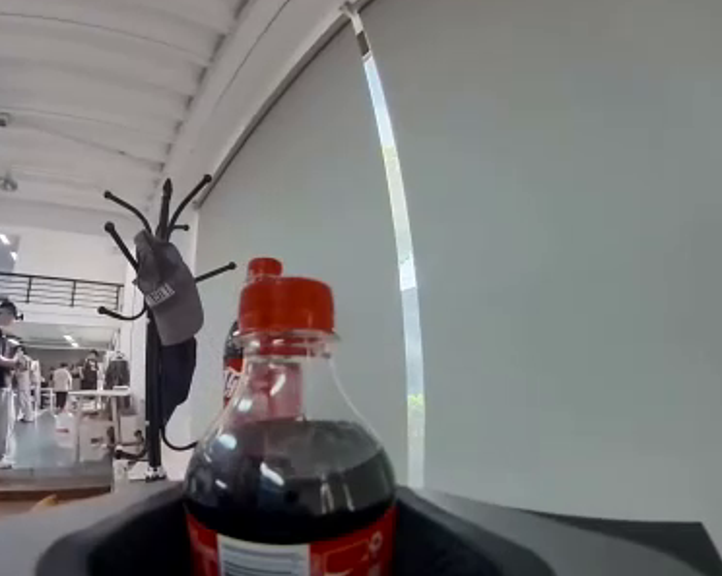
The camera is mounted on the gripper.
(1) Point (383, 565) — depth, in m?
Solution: 0.072 m
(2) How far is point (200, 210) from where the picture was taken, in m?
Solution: 2.032 m
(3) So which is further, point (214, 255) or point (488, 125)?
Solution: point (214, 255)
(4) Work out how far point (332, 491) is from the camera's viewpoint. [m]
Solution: 0.069 m
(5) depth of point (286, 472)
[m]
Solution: 0.067 m
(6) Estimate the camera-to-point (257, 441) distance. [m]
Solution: 0.072 m
